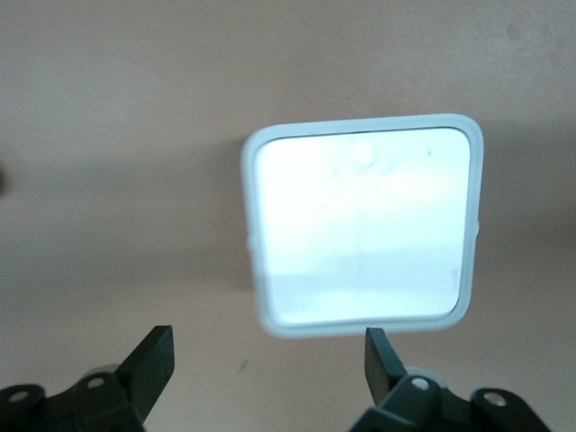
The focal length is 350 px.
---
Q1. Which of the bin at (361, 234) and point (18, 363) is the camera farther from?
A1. point (18, 363)

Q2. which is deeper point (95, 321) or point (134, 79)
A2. point (95, 321)

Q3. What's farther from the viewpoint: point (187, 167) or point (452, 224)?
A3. point (187, 167)

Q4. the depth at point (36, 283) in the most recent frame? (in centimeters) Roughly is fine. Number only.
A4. 38

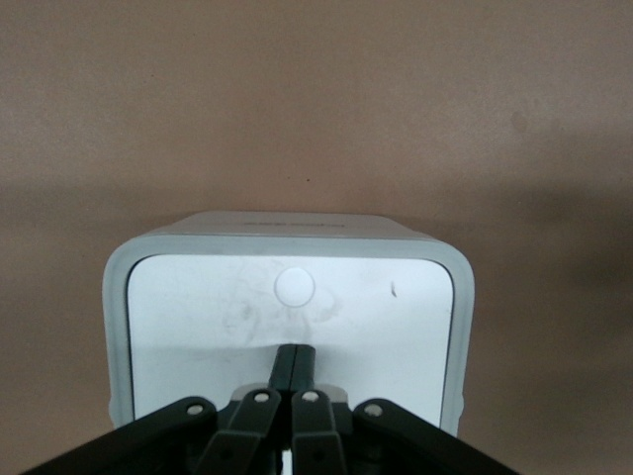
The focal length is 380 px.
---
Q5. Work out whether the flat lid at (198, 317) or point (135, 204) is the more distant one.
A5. point (135, 204)

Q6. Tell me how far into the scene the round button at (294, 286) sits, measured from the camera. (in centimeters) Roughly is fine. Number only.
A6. 16

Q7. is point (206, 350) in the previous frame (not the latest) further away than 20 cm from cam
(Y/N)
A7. Y

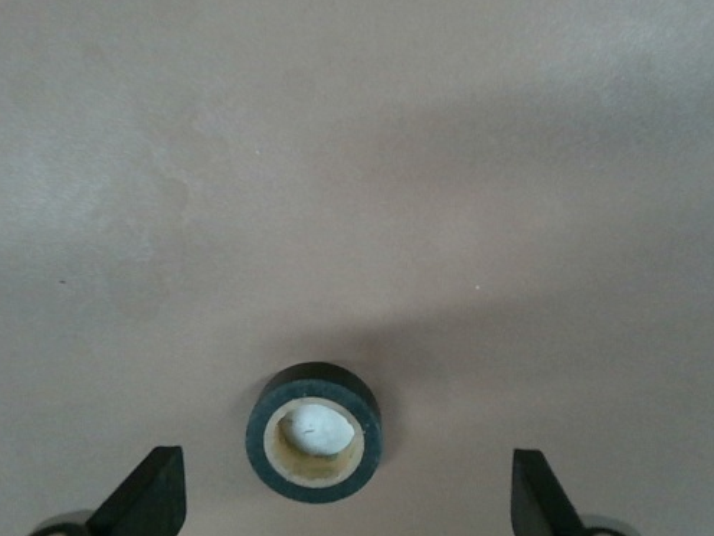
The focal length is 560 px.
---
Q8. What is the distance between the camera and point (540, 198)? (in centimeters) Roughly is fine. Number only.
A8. 21

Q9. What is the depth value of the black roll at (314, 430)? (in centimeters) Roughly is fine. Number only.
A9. 23

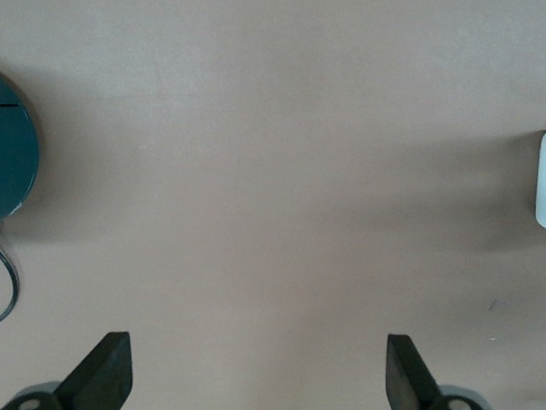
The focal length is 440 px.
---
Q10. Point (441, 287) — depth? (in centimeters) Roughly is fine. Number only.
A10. 65

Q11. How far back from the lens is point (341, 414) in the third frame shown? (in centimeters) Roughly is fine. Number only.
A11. 21

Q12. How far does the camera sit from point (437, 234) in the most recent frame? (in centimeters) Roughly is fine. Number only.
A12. 63

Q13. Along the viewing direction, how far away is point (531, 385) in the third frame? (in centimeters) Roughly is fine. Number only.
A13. 23

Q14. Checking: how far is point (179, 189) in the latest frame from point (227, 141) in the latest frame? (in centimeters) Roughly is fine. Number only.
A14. 10

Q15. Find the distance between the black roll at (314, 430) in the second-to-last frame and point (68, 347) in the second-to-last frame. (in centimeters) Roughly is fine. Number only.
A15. 11

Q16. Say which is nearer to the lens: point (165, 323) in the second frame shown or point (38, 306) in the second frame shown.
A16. point (165, 323) in the second frame shown

